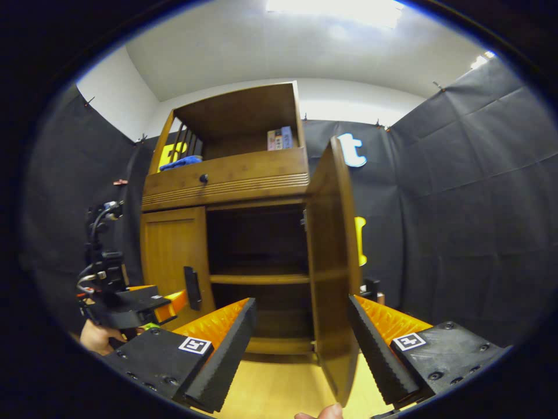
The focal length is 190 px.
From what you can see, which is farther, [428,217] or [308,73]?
[308,73]

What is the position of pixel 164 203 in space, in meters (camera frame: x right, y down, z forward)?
(-0.372, -0.024, 0.518)

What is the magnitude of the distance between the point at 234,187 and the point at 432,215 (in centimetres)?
98.4

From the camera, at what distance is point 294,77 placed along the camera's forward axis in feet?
6.27

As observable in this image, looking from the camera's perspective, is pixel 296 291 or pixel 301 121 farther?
pixel 296 291

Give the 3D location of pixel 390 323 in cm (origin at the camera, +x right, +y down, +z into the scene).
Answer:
(6.5, 7.8, 7.7)

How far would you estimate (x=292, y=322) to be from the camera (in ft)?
2.05

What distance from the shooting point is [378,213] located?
101.3 cm

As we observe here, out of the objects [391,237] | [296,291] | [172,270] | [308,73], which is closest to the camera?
[172,270]

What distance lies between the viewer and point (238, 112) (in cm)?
81.3

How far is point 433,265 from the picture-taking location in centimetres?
69.3

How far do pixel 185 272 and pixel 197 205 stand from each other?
216 mm

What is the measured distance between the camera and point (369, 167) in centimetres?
108.3

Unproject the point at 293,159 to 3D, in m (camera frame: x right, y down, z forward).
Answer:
(0.037, -0.155, 0.493)

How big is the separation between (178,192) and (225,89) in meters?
2.25

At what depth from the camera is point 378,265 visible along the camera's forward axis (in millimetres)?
943

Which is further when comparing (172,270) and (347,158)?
(347,158)

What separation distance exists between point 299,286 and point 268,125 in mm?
941

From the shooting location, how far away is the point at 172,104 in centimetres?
191.0

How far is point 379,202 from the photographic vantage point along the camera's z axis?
1.03 m

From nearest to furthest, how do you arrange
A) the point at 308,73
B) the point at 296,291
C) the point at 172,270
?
the point at 172,270, the point at 296,291, the point at 308,73

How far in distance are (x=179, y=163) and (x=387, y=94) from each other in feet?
8.63

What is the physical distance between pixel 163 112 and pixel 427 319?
3532 millimetres
